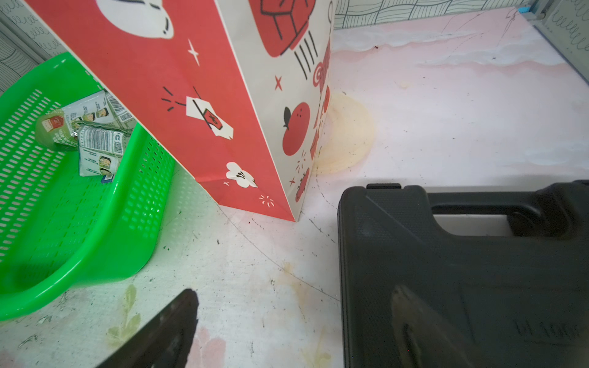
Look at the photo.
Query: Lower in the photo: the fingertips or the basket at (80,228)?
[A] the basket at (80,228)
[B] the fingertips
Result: B
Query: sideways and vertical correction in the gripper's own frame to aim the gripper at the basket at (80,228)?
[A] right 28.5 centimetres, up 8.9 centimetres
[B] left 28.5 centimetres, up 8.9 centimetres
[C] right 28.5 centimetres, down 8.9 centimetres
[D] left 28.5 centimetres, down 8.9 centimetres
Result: D
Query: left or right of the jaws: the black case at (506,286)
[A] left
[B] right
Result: B
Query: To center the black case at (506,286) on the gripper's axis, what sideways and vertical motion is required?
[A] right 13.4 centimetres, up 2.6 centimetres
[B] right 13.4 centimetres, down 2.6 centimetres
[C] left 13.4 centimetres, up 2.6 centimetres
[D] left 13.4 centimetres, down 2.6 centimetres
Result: B
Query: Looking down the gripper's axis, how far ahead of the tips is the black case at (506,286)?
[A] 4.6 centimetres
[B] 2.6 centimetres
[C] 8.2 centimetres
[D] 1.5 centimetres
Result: B
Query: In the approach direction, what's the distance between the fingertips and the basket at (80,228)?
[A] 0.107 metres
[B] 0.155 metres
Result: B
